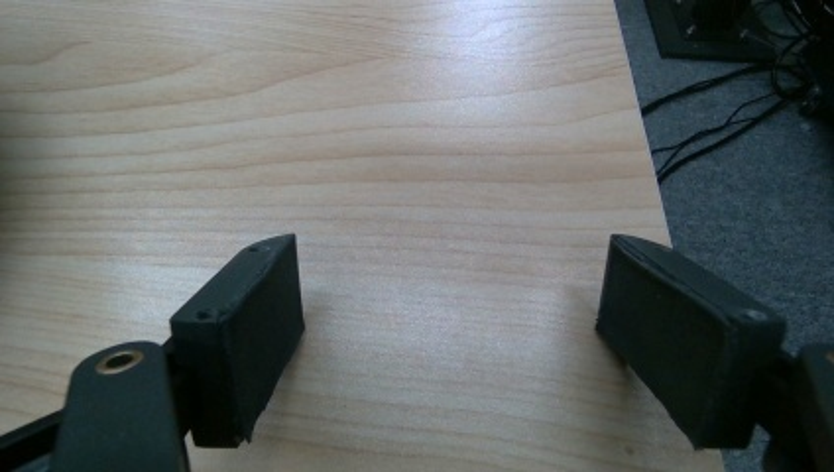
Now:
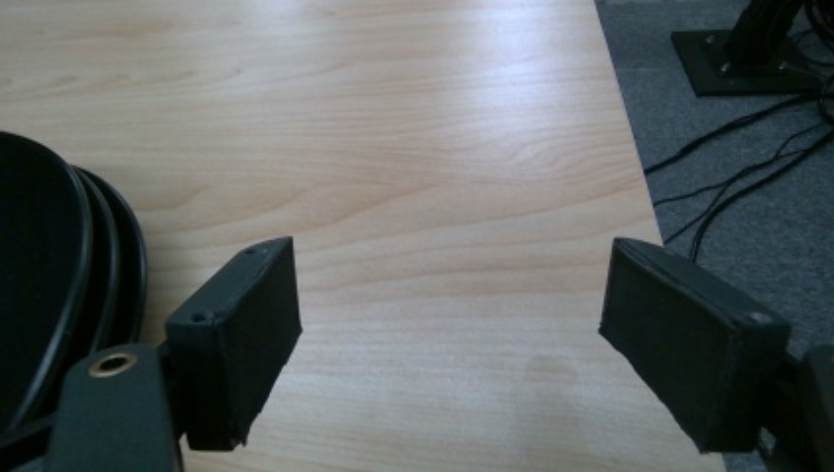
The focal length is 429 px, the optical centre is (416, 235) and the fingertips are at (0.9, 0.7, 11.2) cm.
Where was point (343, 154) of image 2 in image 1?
[267, 16]
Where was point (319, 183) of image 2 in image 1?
[233, 47]
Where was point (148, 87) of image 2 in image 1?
out of view
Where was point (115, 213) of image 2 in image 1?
out of view
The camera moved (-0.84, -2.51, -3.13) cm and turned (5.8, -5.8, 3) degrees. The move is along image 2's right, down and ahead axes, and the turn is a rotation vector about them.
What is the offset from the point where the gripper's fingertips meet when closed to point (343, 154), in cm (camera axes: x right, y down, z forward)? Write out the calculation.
Match in image 1: (267, 16)
Lens distortion: small
Corrected for the turn = (267, 16) rotated by (-5.8, 5.8, -3) degrees = (310, 80)
Parallax in y = 80 - 154 = -74 px
Pixels from centre = 80 - 235 = -155 px
Depth = (focal length · move down - pixels from centre · move ahead) / parallax = (429 · (-2.51) - (-155) · (-3.13)) / (-74) = (-1076.79 - 485.15) / (-74) = -1561.94 / (-74) = 21.1 cm
Right of the camera = (x - centre x) · depth / focal length = (343 - 416) · 21.1 / 429 = -3.6 cm
Down from the camera = (y - centre y) · depth / focal length = (154 - 235) · 21.1 / 429 = -4.0 cm
Offset = (right, down, depth) - fingertips = (-3.6, -4.0, 21.1) - (0.9, 0.7, 11.2) = (-4.5, -4.7, 9.9) cm
Would the fingertips close on that exact spot? no
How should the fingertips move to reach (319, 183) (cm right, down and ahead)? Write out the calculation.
Match in image 1: (233, 47)
Lens distortion: small
Corrected for the turn = (233, 47) rotated by (-5.8, 5.8, -3) degrees = (280, 110)
Parallax in y = 110 - 183 = -73 px
Pixels from centre = 110 - 235 = -125 px
Depth = (focal length · move down - pixels from centre · move ahead) / parallax = (429 · (-2.51) - (-125) · (-3.13)) / (-73) = (-1076.79 - 391.25) / (-73) = -1468.04 / (-73) = 20.1 cm
Right of the camera = (x - centre x) · depth / focal length = (319 - 416) · 20.1 / 429 = -4.5 cm
Down from the camera = (y - centre y) · depth / focal length = (183 - 235) · 20.1 / 429 = -2.4 cm
Offset = (right, down, depth) - fingertips = (-4.5, -2.4, 20.1) - (0.9, 0.7, 11.2) = (-5.4, -3.1, 8.9) cm
Would the fingertips close on that exact spot? no
